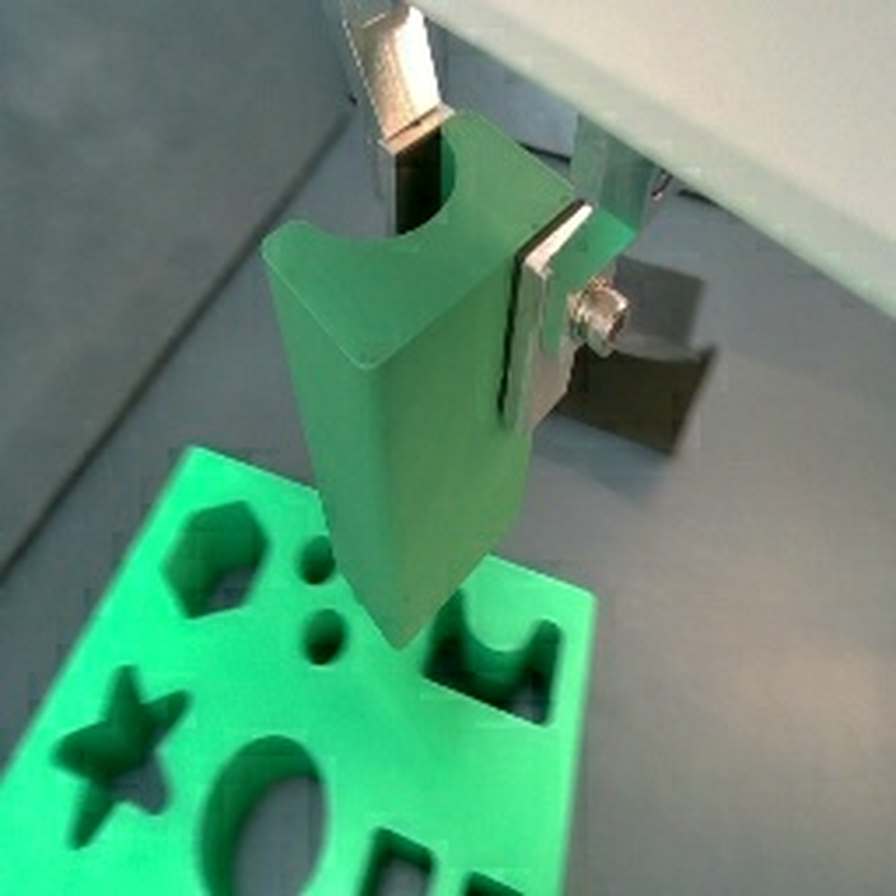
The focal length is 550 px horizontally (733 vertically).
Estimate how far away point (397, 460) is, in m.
0.124
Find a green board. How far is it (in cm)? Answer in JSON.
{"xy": [453, 754], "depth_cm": 23.5}
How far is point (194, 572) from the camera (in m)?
0.302
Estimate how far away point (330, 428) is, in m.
0.133
